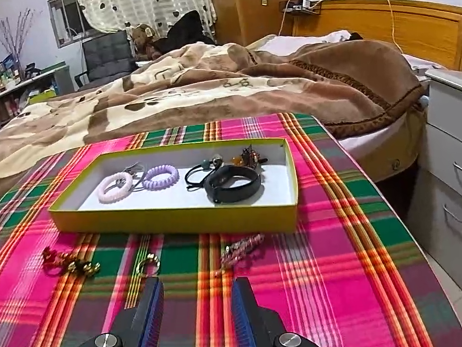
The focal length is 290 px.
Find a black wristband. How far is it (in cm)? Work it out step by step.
Location: (219, 194)
Edges: (203, 184), (260, 183)
Apparent size = √((260 - 203)² + (184 - 183)²) = 57 px
Actual size ≈ 6.4 cm
Distance from the camera = focal length · actual size / apparent size = 290 · 6.4 / 57 = 32.6 cm
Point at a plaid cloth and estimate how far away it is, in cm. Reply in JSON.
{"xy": [350, 281], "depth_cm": 20.5}
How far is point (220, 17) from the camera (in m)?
2.108
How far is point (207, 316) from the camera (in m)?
0.207
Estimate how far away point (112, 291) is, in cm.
24.3
